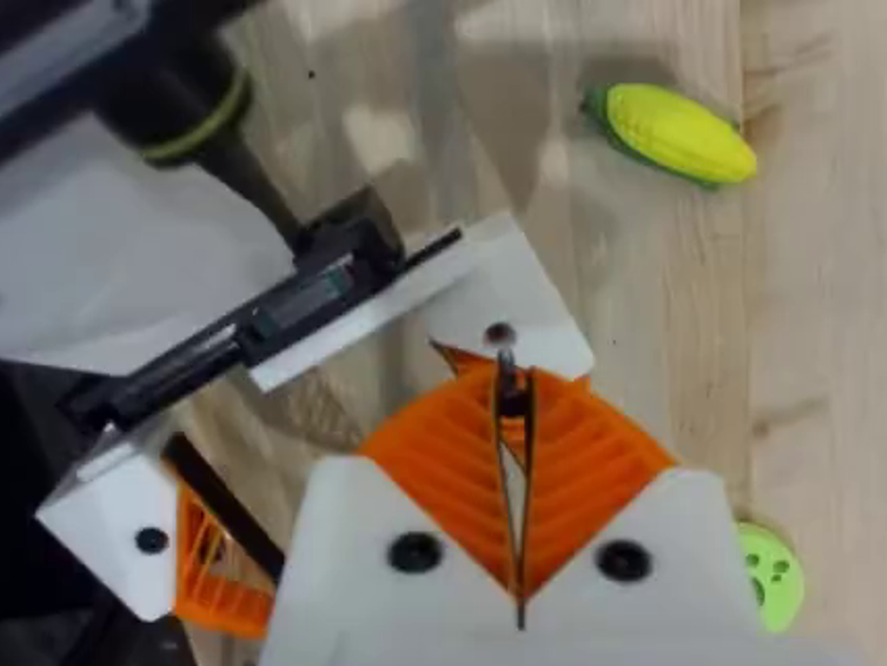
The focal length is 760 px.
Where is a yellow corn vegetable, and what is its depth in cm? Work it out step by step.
Location: (664, 127)
Edges: (585, 97), (756, 166)
Size in pixels = √((756 − 585)² + (166 − 97)²) = 184 px
Real size ≈ 9.0 cm
Distance from the camera = focal length × real size / size in pixels = 760 × 9.0 / 184 = 37.2 cm
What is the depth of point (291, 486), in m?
0.441
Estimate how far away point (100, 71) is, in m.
0.084
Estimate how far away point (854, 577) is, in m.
0.486
